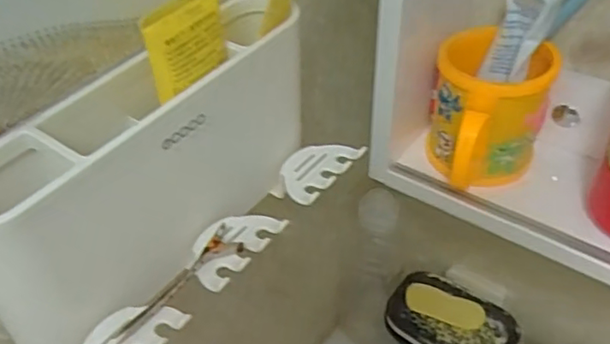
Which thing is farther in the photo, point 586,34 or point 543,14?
point 586,34

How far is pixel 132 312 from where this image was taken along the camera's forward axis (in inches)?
11.52

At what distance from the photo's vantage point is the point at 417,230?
0.677m

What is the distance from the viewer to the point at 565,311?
0.629m

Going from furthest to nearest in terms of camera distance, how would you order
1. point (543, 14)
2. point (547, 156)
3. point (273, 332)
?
point (273, 332)
point (547, 156)
point (543, 14)

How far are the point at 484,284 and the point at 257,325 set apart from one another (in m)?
0.255

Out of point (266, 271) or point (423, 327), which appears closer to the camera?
point (266, 271)

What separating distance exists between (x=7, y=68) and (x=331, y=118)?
0.321 metres

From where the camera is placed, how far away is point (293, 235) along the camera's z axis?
58.4 cm

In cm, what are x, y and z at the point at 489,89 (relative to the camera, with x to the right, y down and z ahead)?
(12.6, -5.6, 42.9)

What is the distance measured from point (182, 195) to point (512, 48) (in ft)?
0.893

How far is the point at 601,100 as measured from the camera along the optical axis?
475 millimetres

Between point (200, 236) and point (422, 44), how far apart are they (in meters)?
0.265

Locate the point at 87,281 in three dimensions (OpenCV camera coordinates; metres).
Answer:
(-0.105, 0.053, 0.281)

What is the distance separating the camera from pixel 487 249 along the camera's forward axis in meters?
0.655

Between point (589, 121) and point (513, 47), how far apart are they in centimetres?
9.1

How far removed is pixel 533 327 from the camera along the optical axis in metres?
0.654

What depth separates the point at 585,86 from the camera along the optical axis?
0.478 metres

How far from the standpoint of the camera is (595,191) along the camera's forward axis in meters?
0.437

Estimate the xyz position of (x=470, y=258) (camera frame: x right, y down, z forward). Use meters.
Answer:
(0.178, 0.094, 0.671)

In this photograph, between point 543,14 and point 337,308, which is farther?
point 337,308

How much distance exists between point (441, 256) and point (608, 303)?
166 mm

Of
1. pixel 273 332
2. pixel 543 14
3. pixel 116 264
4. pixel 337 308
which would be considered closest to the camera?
pixel 116 264
